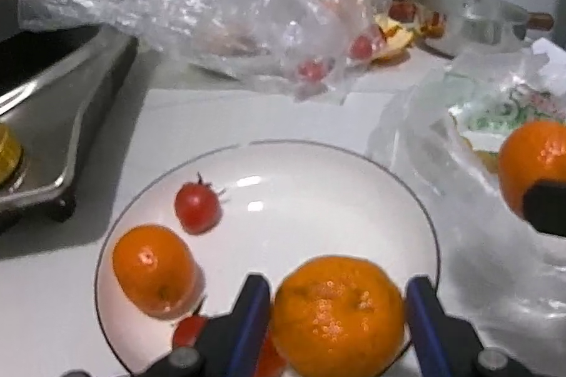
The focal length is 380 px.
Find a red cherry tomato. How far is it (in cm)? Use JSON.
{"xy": [197, 207], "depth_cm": 21.3}
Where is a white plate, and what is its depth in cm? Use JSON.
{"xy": [326, 200], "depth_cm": 24.1}
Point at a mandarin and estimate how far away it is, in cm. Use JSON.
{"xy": [338, 319], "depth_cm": 10.7}
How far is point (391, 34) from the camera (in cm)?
44.9
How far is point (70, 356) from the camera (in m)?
0.160
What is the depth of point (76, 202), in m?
0.257
